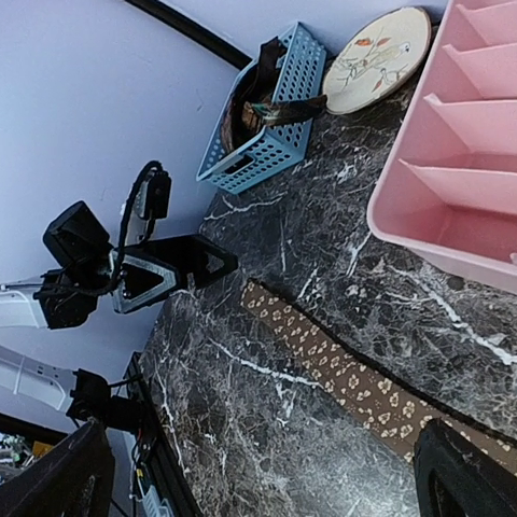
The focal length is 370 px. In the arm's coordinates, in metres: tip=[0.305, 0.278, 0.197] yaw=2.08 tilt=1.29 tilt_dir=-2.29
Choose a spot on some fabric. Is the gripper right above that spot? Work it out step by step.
Fabric: at (393, 414)
Going straight down, the gripper lands at: (484, 456)
Error right in the picture ≈ -0.061 m
Error up in the picture ≈ 0.050 m
Picture right, in the arm's axes = (cos(yaw), sin(yaw)) = (cos(2.08), sin(2.08)) = (-0.487, 0.873)
Picture up, in the arm's axes = (-sin(yaw), cos(yaw)) = (-0.873, -0.487)
Move = error right × picture right + error up × picture up = -0.061 × (-0.487, 0.873) + 0.050 × (-0.873, -0.487) = (-0.014, -0.078) m
Target = tip + move = (0.305, 0.278) + (-0.014, -0.078) = (0.291, 0.200) m
Length of the move = √((-0.014)² + (-0.078)²) = 0.079 m
Lined up (within 0.02 m)? 0.079 ≥ 0.02, so no
